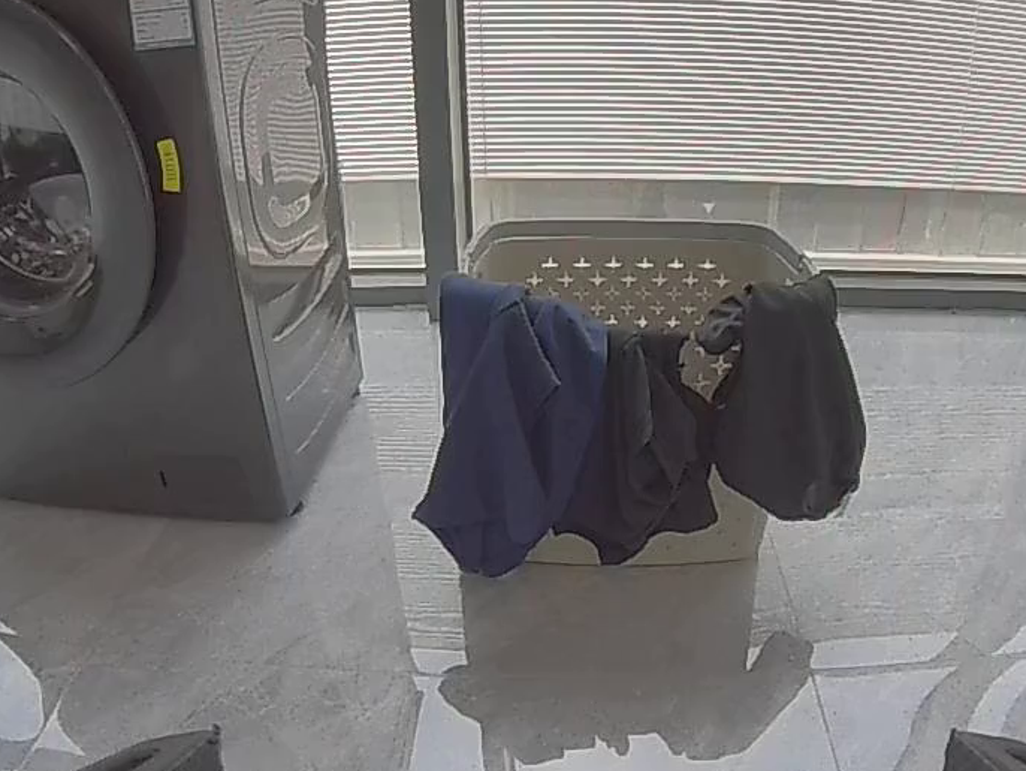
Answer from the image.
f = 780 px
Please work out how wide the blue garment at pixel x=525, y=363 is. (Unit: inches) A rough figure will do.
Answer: Approximately 6 inches.
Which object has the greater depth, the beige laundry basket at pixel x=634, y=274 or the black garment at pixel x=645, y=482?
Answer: The beige laundry basket.
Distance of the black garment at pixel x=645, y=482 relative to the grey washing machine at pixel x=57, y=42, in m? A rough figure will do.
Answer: Approximately 0.73 meters.
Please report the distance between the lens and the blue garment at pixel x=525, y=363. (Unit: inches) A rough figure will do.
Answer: Approximately 28 inches.
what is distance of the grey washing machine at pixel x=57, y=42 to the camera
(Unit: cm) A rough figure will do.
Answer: Approximately 65 centimeters.
